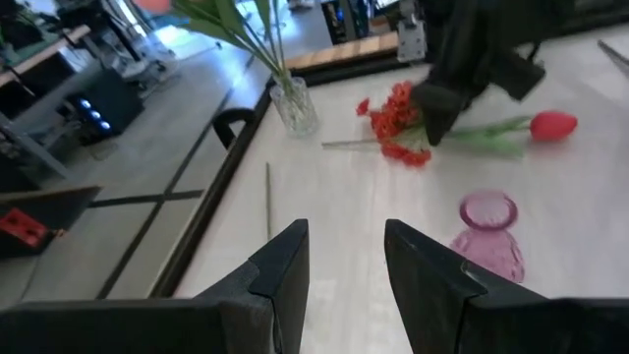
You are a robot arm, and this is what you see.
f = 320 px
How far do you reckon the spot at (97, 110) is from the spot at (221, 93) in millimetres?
1166
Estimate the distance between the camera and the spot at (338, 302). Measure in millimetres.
336
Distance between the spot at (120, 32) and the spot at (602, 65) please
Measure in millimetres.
5002
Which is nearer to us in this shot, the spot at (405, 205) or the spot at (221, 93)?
spot at (405, 205)
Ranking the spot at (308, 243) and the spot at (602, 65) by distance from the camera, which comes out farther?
spot at (602, 65)
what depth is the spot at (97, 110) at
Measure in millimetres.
2991
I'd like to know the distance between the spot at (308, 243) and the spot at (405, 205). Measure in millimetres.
323
